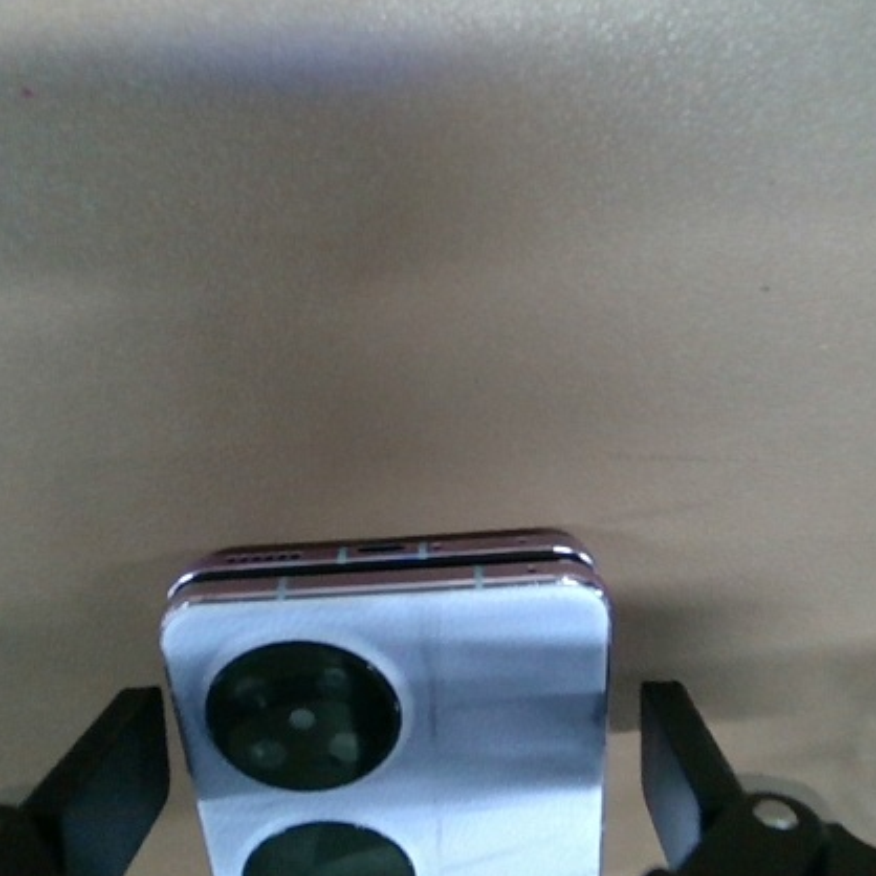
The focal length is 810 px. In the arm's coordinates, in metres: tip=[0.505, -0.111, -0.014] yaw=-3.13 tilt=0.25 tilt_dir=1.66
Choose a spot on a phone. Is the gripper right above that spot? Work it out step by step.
Phone: pixel (388, 703)
Spot straight below the gripper: (404, 698)
Gap right in the picture ≈ -0.002 m
Gap up in the picture ≈ 0.015 m
Picture right, in the arm's axes = (cos(yaw), sin(yaw)) = (cos(-3.13), sin(-3.13)) = (-1.000, -0.012)
Picture up, in the arm's axes = (-sin(yaw), cos(yaw)) = (0.012, -1.000)
Move = gap right × picture right + gap up × picture up = -0.002 × (-1.000, -0.012) + 0.015 × (0.012, -1.000) = (0.002, -0.015) m
Goal = tip + move = (0.505, -0.111) + (0.002, -0.015) = (0.507, -0.126) m
Distance to move = √(0.002² + (-0.015)²) = 0.015 m
Lined up (within 0.02 m)? 0.015 < 0.02, so yes
